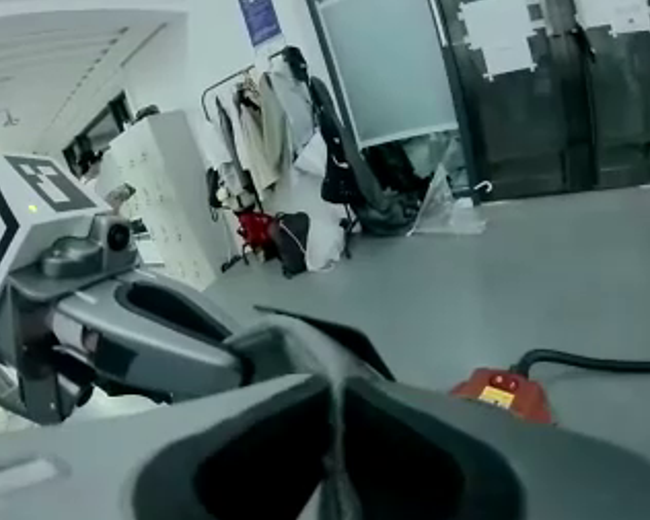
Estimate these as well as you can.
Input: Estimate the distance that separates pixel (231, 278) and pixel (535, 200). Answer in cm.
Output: They're about 243.4 centimetres apart.
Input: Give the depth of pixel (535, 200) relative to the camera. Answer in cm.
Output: 201.3 centimetres.
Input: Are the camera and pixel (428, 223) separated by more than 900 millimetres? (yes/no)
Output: yes
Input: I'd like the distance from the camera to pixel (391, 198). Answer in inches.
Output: 90.7 inches from the camera.
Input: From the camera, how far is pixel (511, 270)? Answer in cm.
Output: 143.1 centimetres, roughly.
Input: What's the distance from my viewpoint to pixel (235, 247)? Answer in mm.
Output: Around 3033 millimetres.
